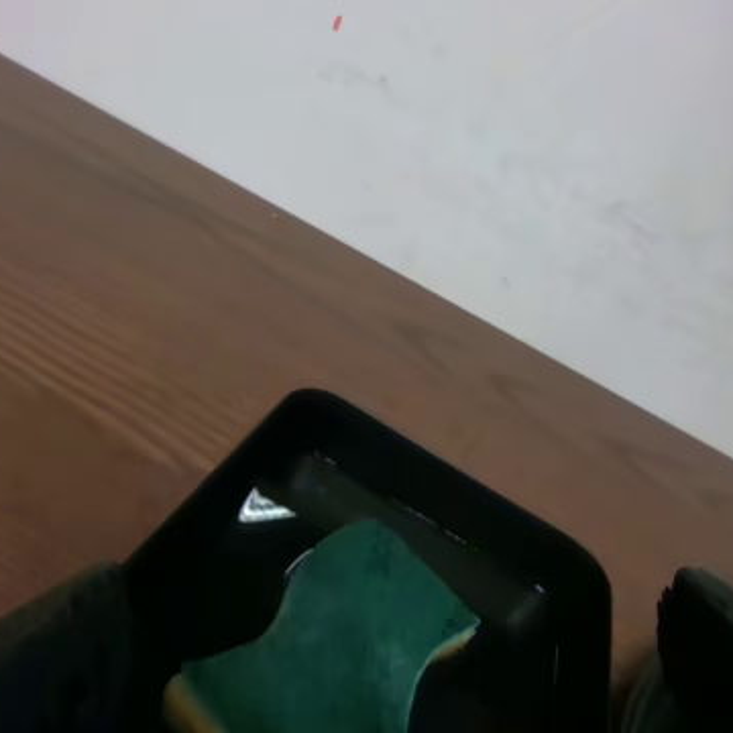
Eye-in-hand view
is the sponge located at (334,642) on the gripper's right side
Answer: No.
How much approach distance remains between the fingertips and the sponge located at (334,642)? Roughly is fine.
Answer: 10 cm.
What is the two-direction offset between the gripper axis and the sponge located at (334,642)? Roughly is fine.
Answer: Left: 2 cm, down: 13 cm.
